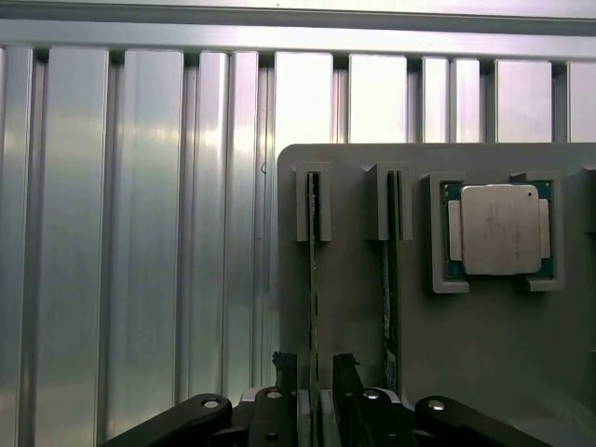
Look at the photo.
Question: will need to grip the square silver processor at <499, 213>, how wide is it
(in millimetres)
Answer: 38 mm.

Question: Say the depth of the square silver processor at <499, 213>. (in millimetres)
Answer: 173 mm.

